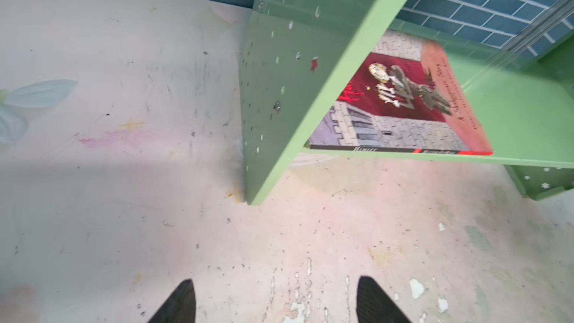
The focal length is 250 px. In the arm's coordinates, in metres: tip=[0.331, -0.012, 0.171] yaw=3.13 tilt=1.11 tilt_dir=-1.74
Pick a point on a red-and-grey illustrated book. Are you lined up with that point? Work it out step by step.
Red-and-grey illustrated book: pixel (402, 107)
Going straight down, the gripper lands at: (214, 317)
Error right in the picture ≈ 0.130 m
Error up in the picture ≈ 0.141 m
Picture right, in the arm's axes = (cos(yaw), sin(yaw)) = (cos(3.13), sin(3.13)) = (-1.000, 0.012)
Picture up, in the arm's axes = (-sin(yaw), cos(yaw)) = (-0.012, -1.000)
Move = error right · picture right + error up · picture up = 0.130 · (-1.000, 0.012) + 0.141 · (-0.012, -1.000) = (-0.132, -0.139) m
New position = tip + move = (0.331, -0.012) + (-0.132, -0.139) = (0.199, -0.151) m
Length of the move = √((-0.132)² + (-0.139)²) = 0.192 m
Lined up (within 0.02 m)? 0.192 ≥ 0.02, so no
